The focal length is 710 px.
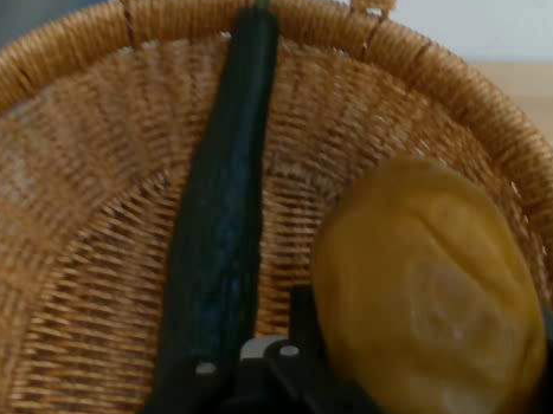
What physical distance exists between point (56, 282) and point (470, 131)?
0.180 meters

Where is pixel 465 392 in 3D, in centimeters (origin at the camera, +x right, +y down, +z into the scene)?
(3.5, 3.4, 13.3)

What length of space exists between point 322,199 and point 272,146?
33 mm

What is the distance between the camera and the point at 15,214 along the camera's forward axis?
0.298 meters

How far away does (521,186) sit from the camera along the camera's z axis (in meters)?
0.264

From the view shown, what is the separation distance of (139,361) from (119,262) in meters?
0.044

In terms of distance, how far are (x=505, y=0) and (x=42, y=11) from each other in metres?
0.283

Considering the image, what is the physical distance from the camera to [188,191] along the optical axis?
26.4 centimetres

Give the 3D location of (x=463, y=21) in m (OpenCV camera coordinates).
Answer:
(0.101, -0.100, 0.386)

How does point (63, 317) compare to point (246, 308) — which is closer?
point (246, 308)

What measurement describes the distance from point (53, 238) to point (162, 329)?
0.080 m

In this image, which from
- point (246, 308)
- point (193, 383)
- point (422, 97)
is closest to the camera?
point (193, 383)

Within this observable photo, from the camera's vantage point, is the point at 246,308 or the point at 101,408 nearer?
the point at 246,308

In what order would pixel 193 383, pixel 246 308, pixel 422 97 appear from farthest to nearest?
1. pixel 422 97
2. pixel 246 308
3. pixel 193 383

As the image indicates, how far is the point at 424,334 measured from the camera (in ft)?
0.449

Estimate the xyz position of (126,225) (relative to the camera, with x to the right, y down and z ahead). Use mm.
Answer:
(-66, 8, 315)

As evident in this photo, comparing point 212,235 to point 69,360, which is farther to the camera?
point 69,360

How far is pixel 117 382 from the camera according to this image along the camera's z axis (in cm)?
29.1

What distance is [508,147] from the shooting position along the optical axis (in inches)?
10.37

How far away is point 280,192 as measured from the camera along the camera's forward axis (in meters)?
0.319

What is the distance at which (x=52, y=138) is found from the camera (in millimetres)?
297

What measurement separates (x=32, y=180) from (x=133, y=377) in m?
0.092

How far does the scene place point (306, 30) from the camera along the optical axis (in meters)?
0.284
